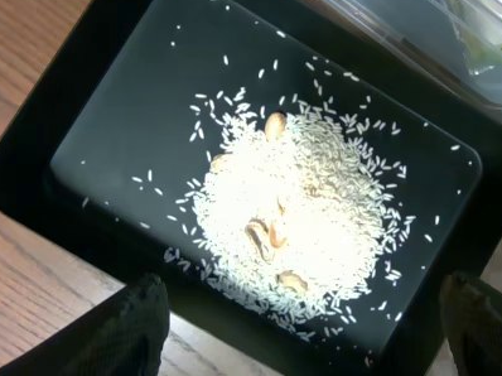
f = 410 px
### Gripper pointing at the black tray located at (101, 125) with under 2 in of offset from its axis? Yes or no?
No.

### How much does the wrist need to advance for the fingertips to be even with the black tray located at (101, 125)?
Roughly 6.7 in.

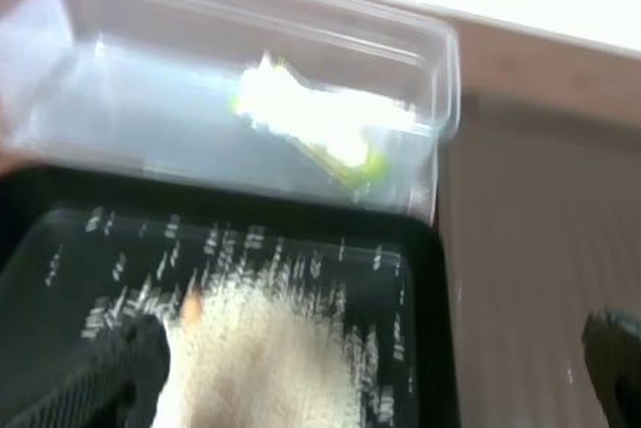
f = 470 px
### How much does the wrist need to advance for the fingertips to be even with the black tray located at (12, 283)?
Roughly 5.4 in.

